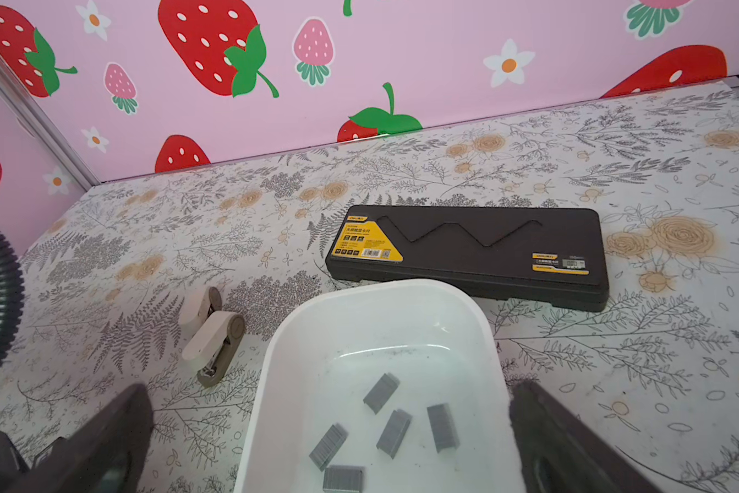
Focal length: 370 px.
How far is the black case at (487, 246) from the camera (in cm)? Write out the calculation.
Physical size ~ 24.2 cm
Opposite edges: (340, 228), (605, 262)
Size in pixels = sqrt((605 - 340)**2 + (262 - 228)**2) = 267 px
Depth = focal length * physical size / size in pixels = 370 * 24.2 / 267 = 33.5 cm
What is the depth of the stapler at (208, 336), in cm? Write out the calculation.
Physical size ~ 7.3 cm
Opposite edges: (182, 308), (231, 360)
Size in pixels = sqrt((231 - 182)**2 + (360 - 308)**2) = 71 px
Depth = focal length * physical size / size in pixels = 370 * 7.3 / 71 = 38.0 cm
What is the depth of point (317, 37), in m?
0.567
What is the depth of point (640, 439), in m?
0.227
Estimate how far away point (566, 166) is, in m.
0.417
